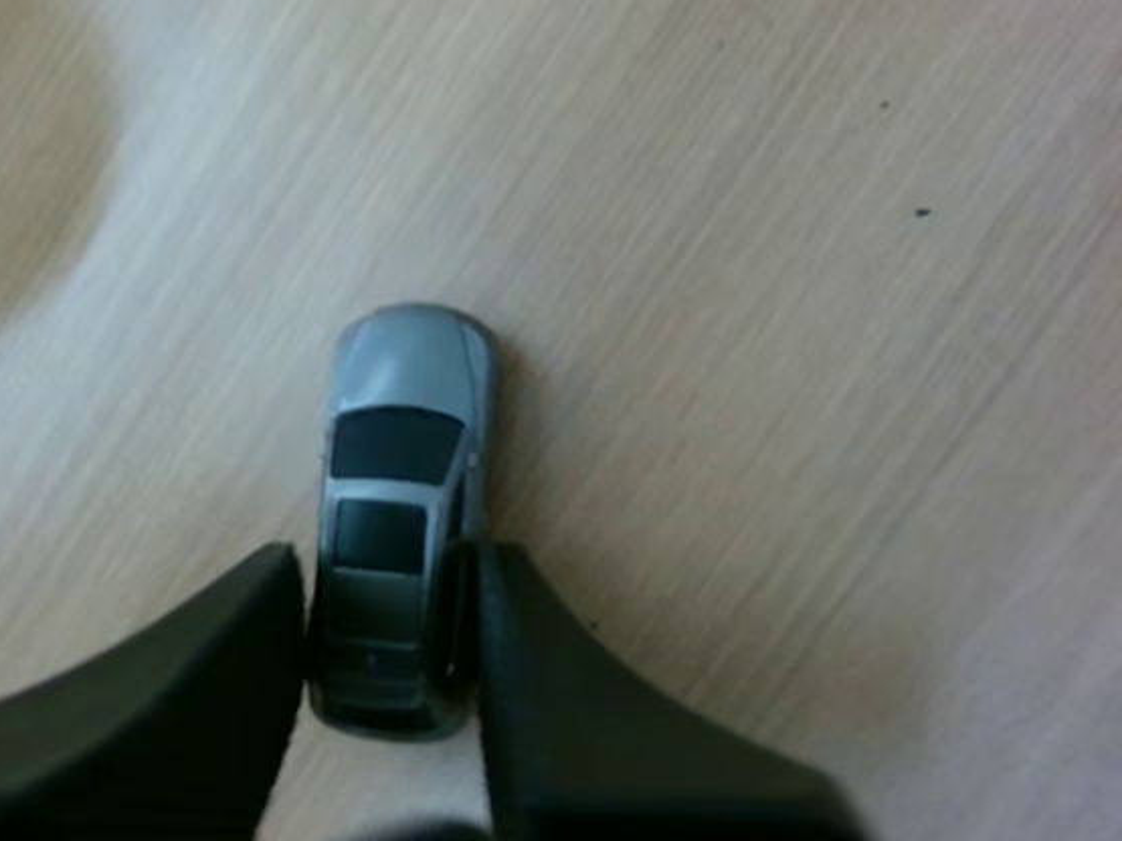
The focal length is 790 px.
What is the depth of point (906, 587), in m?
0.112
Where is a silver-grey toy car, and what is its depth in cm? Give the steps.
Position in the image: (405, 457)
Edges: (385, 734), (421, 305)
Apparent size = sqrt((421 - 385)^2 + (734 - 305)^2) = 431 px
True size ≈ 6.2 cm
Depth = focal length * true size / apparent size = 790 * 6.2 / 431 = 11.4 cm
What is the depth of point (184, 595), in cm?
14.3
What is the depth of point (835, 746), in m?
0.112
